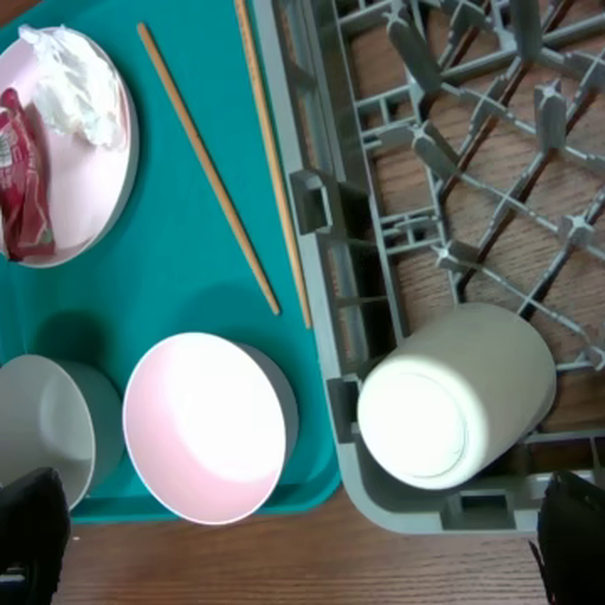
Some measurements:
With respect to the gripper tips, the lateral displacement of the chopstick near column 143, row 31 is 0.119 meters left.
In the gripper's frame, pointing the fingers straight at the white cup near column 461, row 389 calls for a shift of 0.060 meters right and 0.044 meters down.
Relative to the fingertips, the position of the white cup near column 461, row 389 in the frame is higher.
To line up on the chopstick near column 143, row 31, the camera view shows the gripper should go up.
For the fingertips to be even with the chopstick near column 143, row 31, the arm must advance 0.375 meters.
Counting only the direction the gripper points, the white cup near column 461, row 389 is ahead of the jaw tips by 0.101 meters.
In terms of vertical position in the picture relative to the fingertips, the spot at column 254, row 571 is further down.
